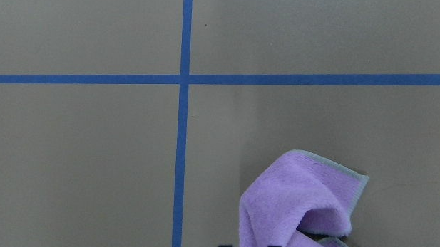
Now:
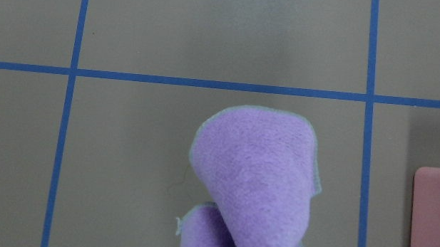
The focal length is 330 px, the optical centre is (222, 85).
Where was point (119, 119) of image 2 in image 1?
[255, 140]
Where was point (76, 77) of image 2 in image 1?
[189, 86]
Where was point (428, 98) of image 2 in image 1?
out of view
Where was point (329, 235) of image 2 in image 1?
out of view
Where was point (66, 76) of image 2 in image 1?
[177, 86]
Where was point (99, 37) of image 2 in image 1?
[213, 30]
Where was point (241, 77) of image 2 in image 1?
[433, 65]
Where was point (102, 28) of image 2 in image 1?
[216, 17]
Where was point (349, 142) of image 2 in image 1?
out of view
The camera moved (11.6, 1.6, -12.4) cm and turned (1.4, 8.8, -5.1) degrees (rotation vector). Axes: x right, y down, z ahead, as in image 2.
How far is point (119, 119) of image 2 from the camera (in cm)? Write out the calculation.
In image 1: (255, 140)
Lens distortion: small
With the camera's turn undone = (255, 140) rotated by (-1.4, -8.8, 5.1) degrees = (199, 149)
Parallax in x = 199 - 119 = 80 px
Pixels from centre = 199 - 222 = -23 px
Depth = (focal length × move right - pixels from centre × move ahead) / parallax = (330 × 11.6 - (-23) × (-12.4)) / 80 = (3828 - 285.2) / 80 = 3542.8 / 80 = 44.3 cm
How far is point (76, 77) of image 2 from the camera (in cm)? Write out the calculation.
In image 1: (189, 86)
Lens distortion: small
With the camera's turn undone = (189, 86) rotated by (-1.4, -8.8, 5.1) degrees = (136, 89)
Parallax in x = 136 - 76 = 60 px
Pixels from centre = 136 - 222 = -86 px
Depth = (focal length × move right - pixels from centre × move ahead) / parallax = (330 × 11.6 - (-86) × (-12.4)) / 60 = (3828 - 1066.4) / 60 = 2761.6 / 60 = 46.0 cm
